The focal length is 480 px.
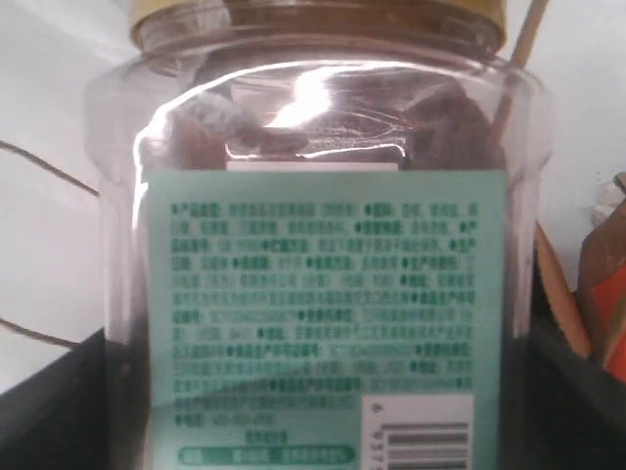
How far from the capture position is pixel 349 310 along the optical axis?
67 millimetres

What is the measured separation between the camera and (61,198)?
1.940ft

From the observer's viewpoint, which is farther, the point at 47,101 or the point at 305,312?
the point at 47,101

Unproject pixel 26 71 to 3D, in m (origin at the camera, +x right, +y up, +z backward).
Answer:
(-0.339, 0.168, -0.581)

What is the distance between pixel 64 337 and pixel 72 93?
305 millimetres

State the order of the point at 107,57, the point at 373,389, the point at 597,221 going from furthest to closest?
the point at 107,57, the point at 597,221, the point at 373,389

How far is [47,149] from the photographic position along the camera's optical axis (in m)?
0.587

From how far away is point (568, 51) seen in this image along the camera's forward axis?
44.8 cm

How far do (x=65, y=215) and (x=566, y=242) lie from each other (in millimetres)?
544

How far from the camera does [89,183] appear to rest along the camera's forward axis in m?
0.622

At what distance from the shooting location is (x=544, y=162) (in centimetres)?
42.0

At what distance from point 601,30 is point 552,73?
0.176 ft

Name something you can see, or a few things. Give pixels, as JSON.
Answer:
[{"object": "nut jar", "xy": [322, 245]}]

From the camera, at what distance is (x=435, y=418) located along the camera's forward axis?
6.6cm

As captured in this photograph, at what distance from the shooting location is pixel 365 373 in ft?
0.218

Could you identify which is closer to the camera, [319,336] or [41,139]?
[319,336]

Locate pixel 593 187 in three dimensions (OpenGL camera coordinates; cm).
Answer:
(22.4, 2.0, -38.7)
